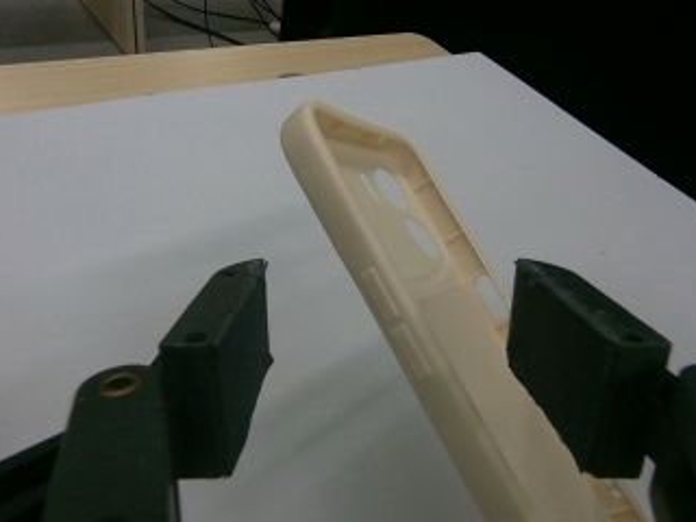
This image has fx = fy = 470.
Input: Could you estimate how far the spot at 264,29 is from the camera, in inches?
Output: 71.2 inches
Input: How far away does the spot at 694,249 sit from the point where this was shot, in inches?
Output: 16.0 inches
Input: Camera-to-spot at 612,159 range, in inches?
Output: 18.8 inches
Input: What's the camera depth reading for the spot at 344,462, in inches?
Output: 8.1 inches
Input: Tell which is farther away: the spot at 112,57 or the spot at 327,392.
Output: The spot at 112,57
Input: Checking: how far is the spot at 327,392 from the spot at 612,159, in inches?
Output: 16.2 inches
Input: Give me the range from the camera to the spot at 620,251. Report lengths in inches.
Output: 14.7 inches
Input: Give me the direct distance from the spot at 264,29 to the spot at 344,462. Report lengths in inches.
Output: 75.0 inches
